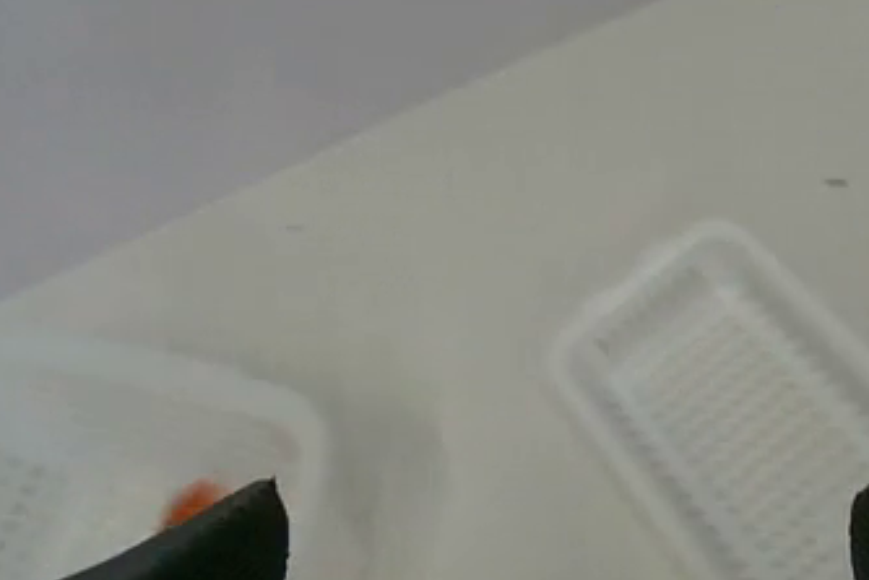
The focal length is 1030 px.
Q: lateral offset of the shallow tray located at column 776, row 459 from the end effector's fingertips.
About 85 millimetres right.
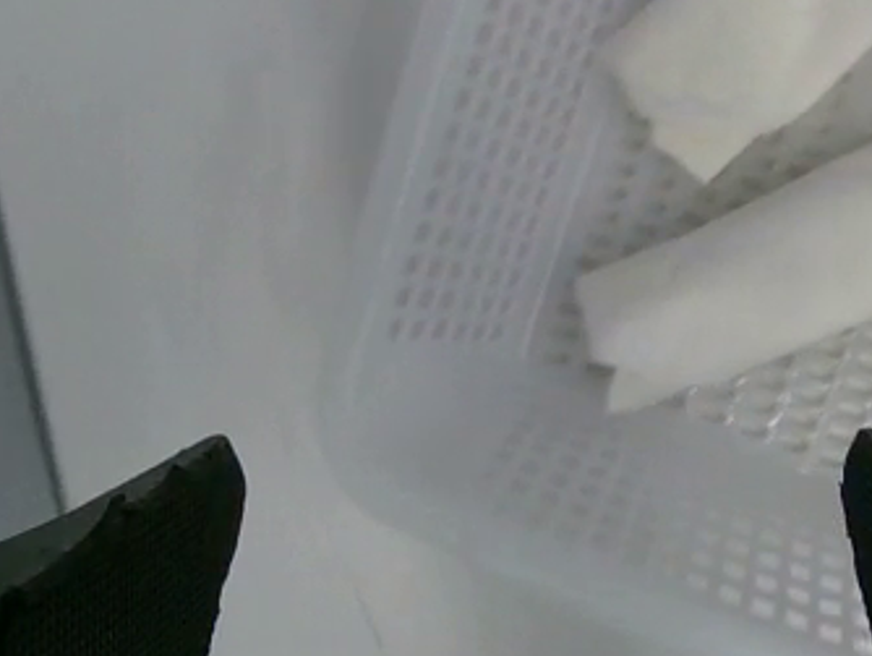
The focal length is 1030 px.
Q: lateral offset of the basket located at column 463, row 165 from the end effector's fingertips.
About 21 millimetres left.
